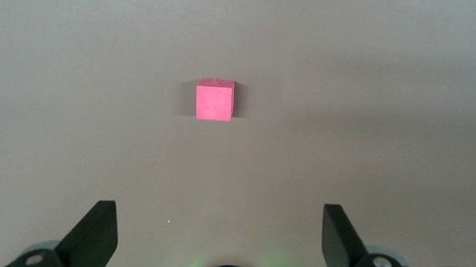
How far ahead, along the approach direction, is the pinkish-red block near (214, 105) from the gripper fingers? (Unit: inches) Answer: 17.1 inches
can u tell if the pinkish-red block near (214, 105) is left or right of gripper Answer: left
